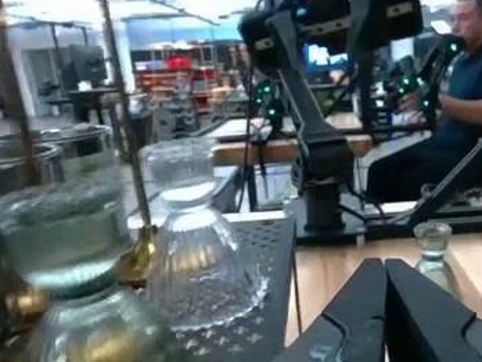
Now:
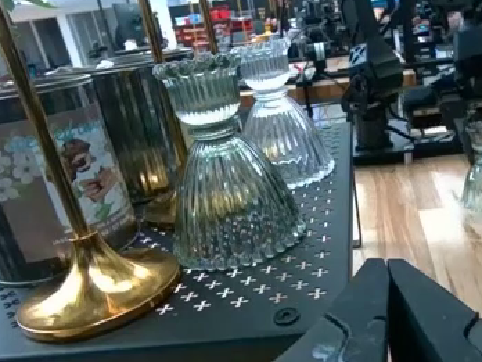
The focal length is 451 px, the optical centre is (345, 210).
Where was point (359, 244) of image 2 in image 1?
hidden
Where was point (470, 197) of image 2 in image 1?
hidden
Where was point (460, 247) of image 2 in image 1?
out of view
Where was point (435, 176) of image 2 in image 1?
hidden
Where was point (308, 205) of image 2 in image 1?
out of view
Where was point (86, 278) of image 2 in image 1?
out of view
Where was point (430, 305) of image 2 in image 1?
on the gripper
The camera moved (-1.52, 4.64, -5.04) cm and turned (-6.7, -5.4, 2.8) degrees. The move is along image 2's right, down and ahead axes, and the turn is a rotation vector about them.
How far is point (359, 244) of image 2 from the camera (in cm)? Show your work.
Same point in image 1: hidden, so can't triangulate
Depth ≈ 48.3 cm
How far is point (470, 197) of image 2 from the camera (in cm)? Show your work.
Same point in image 1: hidden, so can't triangulate
Depth ≈ 53.4 cm
